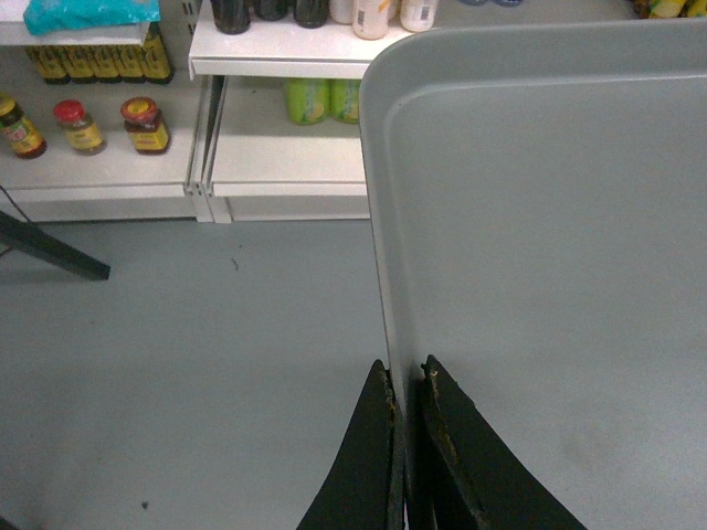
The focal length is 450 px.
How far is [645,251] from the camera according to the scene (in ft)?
0.40

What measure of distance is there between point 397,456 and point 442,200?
78mm

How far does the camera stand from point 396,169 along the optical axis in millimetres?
138

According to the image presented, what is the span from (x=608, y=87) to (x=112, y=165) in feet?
3.50

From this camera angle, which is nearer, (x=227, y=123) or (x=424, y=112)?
(x=424, y=112)

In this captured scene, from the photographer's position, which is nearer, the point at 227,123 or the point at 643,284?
the point at 643,284

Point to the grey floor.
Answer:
(200, 353)

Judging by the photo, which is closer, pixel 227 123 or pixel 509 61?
pixel 509 61

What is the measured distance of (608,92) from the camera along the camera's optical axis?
15.2 centimetres

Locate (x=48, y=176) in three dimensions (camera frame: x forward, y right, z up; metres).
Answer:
(0.968, -0.678, 0.210)

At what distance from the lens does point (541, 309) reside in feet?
0.37

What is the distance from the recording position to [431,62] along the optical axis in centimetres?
14.5

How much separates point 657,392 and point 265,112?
113.3cm

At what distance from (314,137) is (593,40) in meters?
0.97

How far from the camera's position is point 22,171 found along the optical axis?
0.97 m

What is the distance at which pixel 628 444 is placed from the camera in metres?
0.10

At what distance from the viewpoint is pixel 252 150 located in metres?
1.04

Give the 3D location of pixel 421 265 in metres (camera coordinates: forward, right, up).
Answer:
(0.120, 0.017, 0.002)
